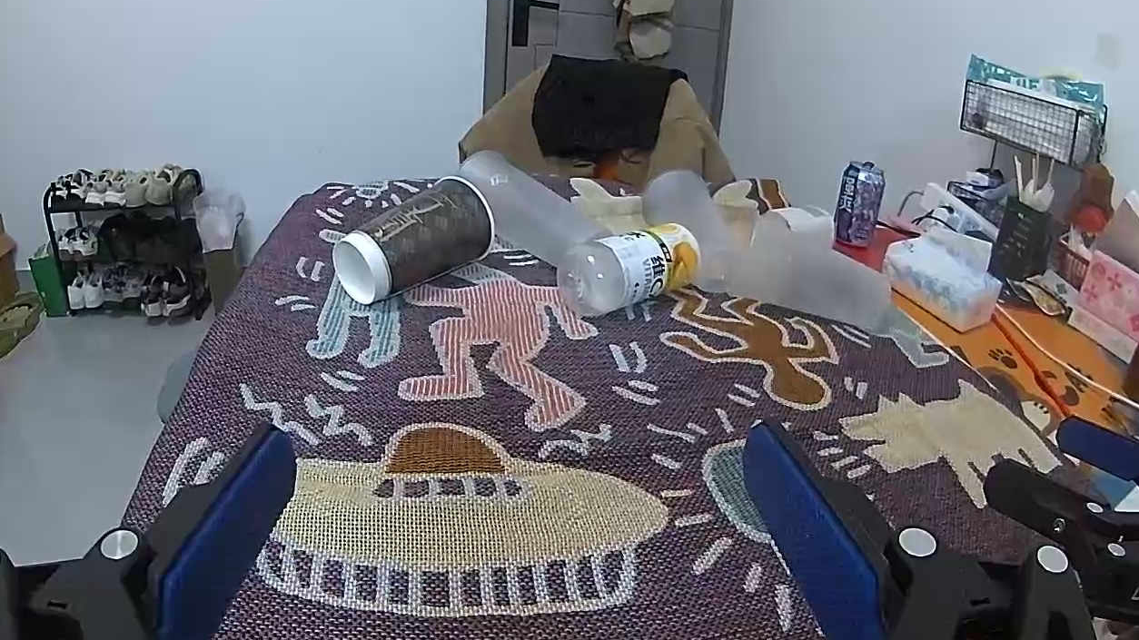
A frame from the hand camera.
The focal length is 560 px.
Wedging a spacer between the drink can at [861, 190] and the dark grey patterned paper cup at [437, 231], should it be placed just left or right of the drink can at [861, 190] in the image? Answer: Left.
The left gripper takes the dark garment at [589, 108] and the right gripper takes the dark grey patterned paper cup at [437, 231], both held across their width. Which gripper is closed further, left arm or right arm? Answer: Right arm.
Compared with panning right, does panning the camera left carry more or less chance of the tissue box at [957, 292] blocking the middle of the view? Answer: Less.
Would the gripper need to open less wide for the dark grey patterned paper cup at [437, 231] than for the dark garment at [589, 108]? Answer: Yes.
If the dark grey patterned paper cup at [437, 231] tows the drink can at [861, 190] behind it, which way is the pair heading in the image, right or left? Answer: Left.
